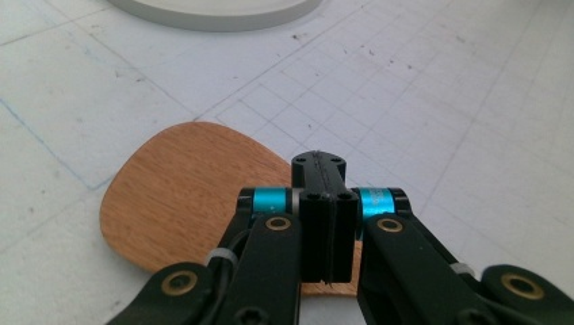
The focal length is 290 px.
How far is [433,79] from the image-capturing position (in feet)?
0.704

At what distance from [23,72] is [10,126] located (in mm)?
42

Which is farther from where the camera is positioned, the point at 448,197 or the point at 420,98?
the point at 420,98

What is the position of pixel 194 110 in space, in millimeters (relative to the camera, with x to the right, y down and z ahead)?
(-54, -30, 169)

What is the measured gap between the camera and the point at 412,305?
0.157 ft

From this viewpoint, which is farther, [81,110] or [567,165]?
[567,165]

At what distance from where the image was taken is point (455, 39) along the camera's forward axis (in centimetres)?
25.0

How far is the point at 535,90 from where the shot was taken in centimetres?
22.4

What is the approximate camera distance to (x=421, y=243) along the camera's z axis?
61 millimetres

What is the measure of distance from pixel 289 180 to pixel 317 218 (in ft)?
0.220

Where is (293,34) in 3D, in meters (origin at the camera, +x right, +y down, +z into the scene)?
(0.004, -0.098, 0.224)

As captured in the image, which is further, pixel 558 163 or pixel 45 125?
pixel 558 163

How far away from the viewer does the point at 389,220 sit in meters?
0.069

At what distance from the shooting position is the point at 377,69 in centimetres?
21.2

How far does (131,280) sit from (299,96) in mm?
133

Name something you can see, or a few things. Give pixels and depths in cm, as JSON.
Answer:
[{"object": "blade", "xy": [183, 197], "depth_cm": 13.2}]

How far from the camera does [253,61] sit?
20.1 centimetres

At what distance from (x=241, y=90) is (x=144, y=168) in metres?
0.077
